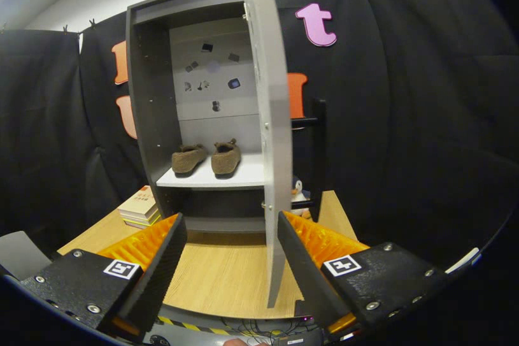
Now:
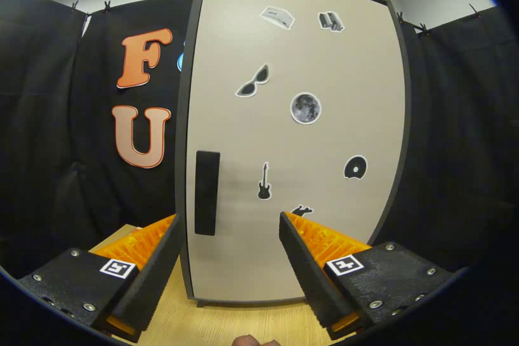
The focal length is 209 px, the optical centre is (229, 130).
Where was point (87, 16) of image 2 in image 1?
[79, 34]
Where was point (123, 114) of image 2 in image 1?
[124, 103]
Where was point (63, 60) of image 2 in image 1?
[70, 72]
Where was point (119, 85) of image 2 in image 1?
[116, 82]
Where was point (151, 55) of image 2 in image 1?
hidden
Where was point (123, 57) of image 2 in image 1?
[115, 61]
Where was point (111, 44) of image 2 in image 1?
[104, 53]
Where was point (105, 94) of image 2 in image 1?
[108, 91]
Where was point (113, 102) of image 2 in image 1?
[116, 95]
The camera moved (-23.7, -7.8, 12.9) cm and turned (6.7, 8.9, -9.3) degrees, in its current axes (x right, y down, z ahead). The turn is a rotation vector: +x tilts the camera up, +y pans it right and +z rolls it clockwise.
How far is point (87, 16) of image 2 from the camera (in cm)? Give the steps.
Match in image 1: (79, 34)
Lens distortion: too large to triangulate
Estimated depth ≈ 86.0 cm
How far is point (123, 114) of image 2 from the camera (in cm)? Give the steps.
Match in image 1: (124, 103)
Lens distortion: too large to triangulate
Estimated depth ≈ 82.6 cm
